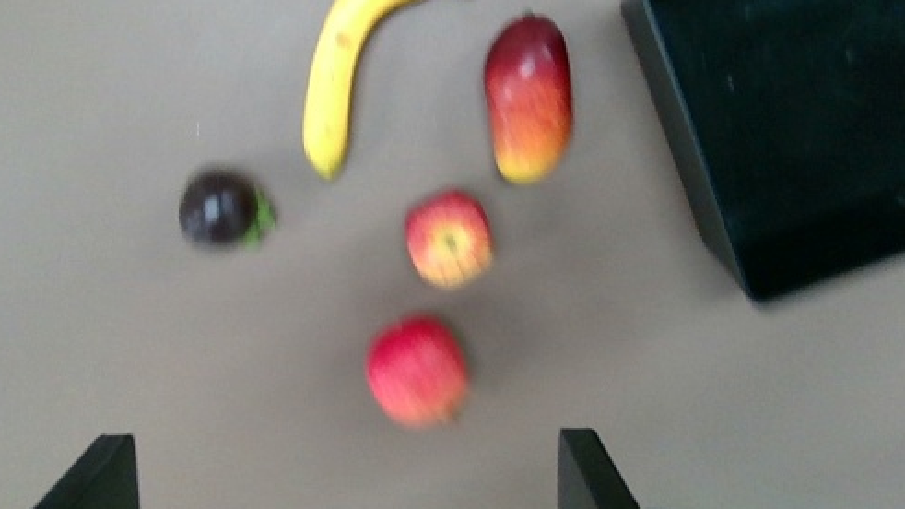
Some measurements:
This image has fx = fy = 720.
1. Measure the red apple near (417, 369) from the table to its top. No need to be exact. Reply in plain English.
As it sits, the red apple near (417, 369) is 6 centimetres tall.
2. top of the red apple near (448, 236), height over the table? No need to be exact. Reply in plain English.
The top of the red apple near (448, 236) is 7 centimetres above the table.
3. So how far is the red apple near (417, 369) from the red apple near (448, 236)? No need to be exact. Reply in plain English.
The straight-line distance between the red apple near (417, 369) and the red apple near (448, 236) is 11 centimetres.
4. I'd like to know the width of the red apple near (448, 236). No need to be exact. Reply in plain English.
Edge to edge, the red apple near (448, 236) spans 6 centimetres.
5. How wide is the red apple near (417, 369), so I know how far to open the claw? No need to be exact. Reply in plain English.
The red apple near (417, 369) is roughly 8 centimetres across.
